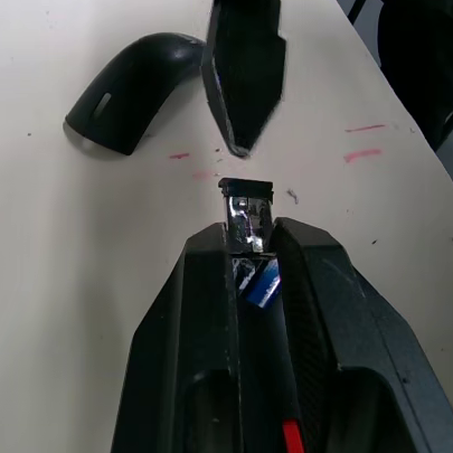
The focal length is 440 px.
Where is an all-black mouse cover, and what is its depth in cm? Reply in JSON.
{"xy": [132, 92], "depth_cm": 26.3}
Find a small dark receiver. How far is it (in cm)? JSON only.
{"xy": [246, 216], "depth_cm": 11.0}
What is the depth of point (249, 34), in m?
0.147
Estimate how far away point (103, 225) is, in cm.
21.9
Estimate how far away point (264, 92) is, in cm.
14.5
